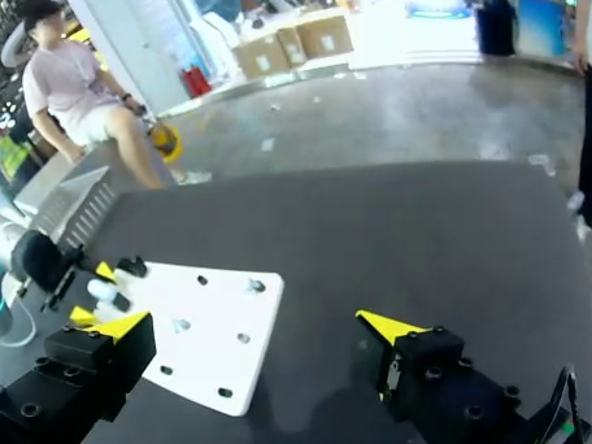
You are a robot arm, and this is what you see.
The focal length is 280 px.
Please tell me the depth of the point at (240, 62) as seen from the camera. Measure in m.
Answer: About 2.652m from the camera.
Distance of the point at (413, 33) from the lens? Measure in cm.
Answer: Estimated at 242.9cm.
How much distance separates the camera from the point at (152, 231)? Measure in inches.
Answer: Approximately 17.0in.
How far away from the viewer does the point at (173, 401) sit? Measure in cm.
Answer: 22.9cm, roughly.
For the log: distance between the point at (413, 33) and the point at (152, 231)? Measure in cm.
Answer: They're about 340.5cm apart.
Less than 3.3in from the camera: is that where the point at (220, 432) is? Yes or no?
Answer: no
